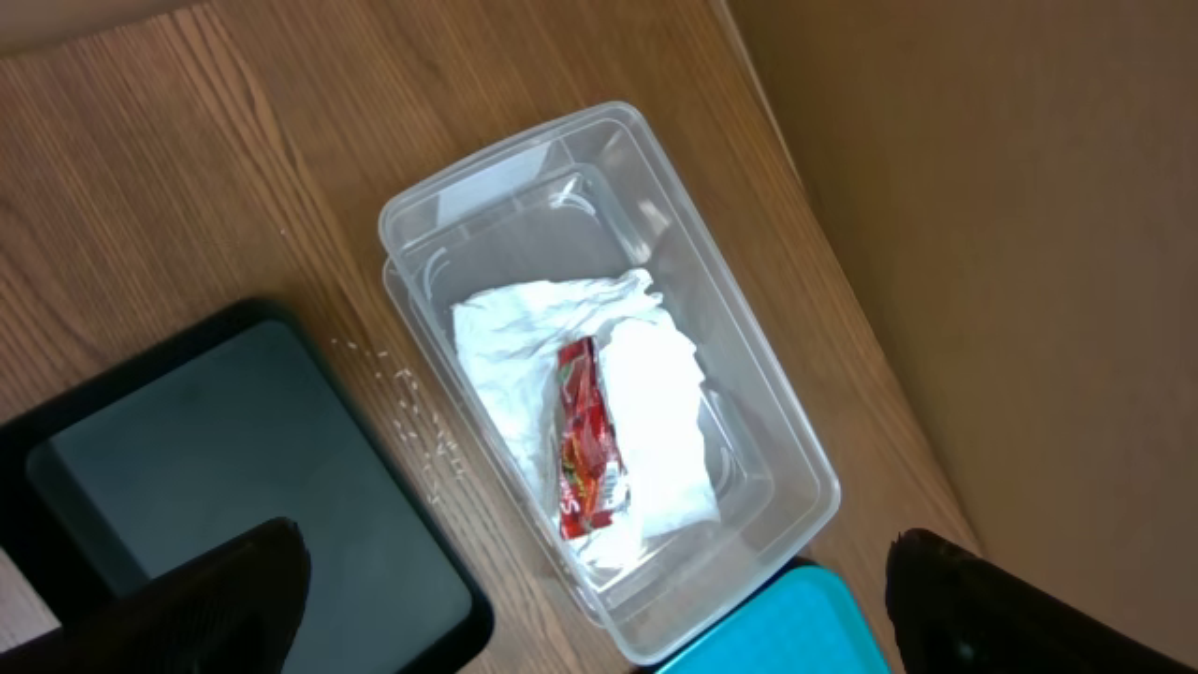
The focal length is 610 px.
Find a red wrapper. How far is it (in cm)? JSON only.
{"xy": [592, 476], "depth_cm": 41.2}
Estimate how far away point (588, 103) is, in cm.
49.7
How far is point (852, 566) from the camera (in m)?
0.54
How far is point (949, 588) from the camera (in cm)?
8.0
